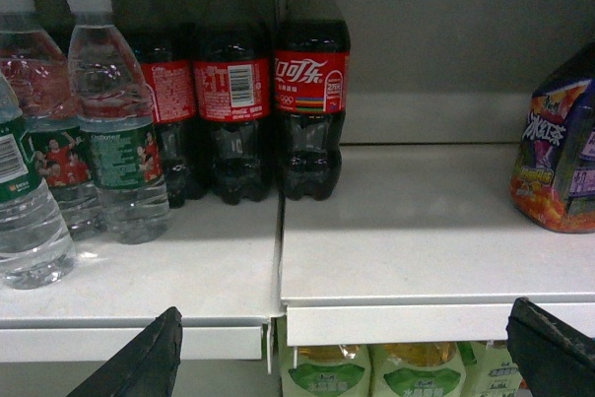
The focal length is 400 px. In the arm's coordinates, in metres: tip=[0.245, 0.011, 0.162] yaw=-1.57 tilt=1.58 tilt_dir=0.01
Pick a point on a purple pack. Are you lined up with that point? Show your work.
Purple pack: pixel (568, 139)
Where the gripper would land if lowered vertically: below the image
Error right in the image ≈ 0.222 m
Error up in the image ≈ 0.274 m
Image right, in the arm's axes = (cos(yaw), sin(yaw)) = (cos(-1.57), sin(-1.57)) = (0.001, -1.000)
Image up, in the arm's axes = (-sin(yaw), cos(yaw)) = (1.000, 0.001)
Move = error right × image right + error up × image up = 0.222 × (0.001, -1.000) + 0.274 × (1.000, 0.001) = (0.274, -0.222) m
New position = tip + move = (0.245, 0.011) + (0.274, -0.222) = (0.519, -0.211) m
Length of the move = √(0.274² + (-0.222)²) = 0.353 m
Lined up (within 0.02 m)? 0.353 ≥ 0.02, so no
